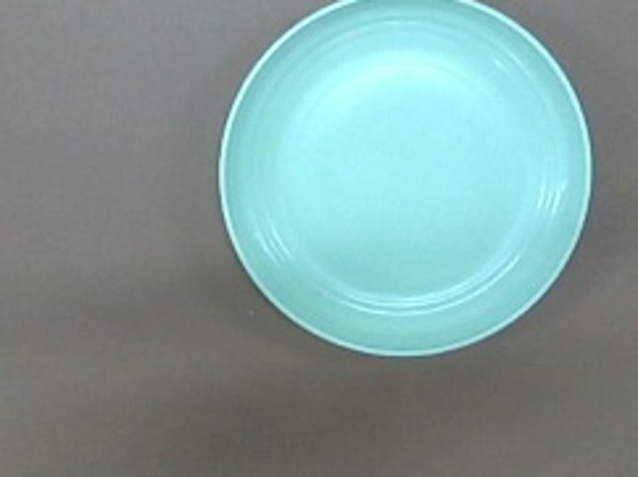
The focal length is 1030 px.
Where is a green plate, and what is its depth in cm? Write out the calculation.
Location: (404, 154)
Edges: (220, 172), (589, 172)
Size in the image = 589 - 220 = 369 px
Actual size ≈ 19.7 cm
Distance from the camera = focal length · actual size / size in the image = 1030 · 19.7 / 369 = 55.0 cm
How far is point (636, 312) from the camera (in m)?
0.581
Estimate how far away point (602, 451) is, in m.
0.595
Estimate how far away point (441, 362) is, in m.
0.586
